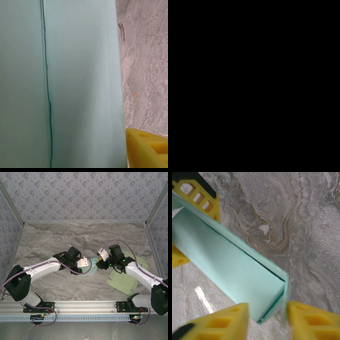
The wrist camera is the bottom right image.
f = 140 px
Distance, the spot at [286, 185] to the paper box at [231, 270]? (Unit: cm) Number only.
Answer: 23.4
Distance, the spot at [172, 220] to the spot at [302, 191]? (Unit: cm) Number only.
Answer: 22.8
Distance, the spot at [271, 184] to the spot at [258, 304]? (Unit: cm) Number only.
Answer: 26.0
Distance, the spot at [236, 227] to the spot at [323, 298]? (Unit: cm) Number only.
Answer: 19.5
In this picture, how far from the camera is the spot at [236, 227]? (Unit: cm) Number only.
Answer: 26.7
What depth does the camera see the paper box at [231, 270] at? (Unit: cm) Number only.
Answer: 12.5
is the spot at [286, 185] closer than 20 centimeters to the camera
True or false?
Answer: false
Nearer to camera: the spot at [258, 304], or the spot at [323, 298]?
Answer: spot at [258, 304]
